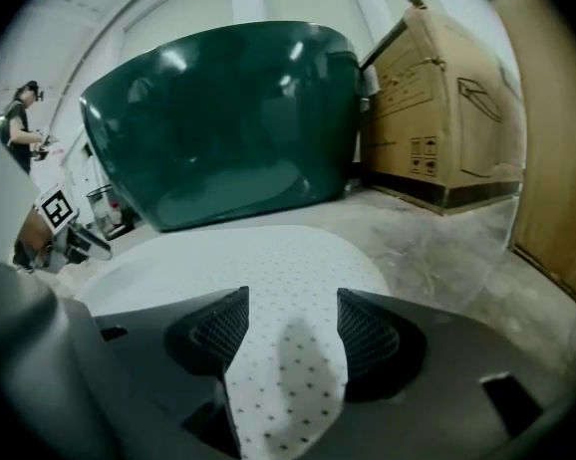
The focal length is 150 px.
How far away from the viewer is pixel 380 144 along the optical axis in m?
0.460

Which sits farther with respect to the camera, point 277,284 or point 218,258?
point 218,258

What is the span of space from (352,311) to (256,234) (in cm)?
29.8

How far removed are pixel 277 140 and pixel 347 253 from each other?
0.321 meters

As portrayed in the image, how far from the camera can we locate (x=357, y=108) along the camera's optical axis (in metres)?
0.367

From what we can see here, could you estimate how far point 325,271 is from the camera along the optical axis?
0.689 ft

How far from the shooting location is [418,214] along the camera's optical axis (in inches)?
11.94

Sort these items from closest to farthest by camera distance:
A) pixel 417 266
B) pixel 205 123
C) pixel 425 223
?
pixel 417 266 < pixel 425 223 < pixel 205 123

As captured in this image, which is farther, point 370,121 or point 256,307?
point 370,121

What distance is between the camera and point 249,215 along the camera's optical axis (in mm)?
469

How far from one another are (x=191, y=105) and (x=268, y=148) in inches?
9.16

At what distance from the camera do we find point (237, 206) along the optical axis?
437 mm

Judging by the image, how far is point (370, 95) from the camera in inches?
15.48

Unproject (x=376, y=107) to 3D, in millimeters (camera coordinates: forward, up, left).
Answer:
(395, 441, -322)

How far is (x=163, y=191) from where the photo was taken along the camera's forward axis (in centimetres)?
37.6

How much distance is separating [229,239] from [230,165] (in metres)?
0.196

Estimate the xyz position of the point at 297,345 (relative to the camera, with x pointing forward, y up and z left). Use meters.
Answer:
(0.127, -0.110, -0.009)

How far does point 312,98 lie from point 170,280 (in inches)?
20.58

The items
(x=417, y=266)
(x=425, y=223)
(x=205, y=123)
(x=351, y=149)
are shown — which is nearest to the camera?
(x=417, y=266)

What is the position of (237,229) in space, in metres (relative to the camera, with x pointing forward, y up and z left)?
(0.396, 0.000, 0.136)

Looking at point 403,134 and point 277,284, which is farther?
point 403,134

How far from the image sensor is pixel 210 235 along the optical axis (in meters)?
0.386
